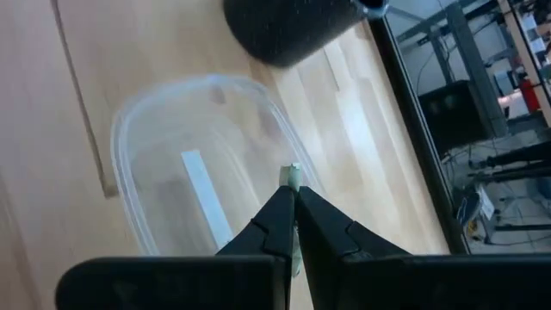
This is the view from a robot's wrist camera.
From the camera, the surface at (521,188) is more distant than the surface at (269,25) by 109 inches.
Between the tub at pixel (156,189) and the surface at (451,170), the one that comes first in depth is the tub at pixel (156,189).
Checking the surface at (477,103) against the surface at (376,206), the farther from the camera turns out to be the surface at (477,103).
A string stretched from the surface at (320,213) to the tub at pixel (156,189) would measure 4 inches.
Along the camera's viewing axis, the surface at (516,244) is 109 inches out.
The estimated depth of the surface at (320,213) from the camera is 3 inches.
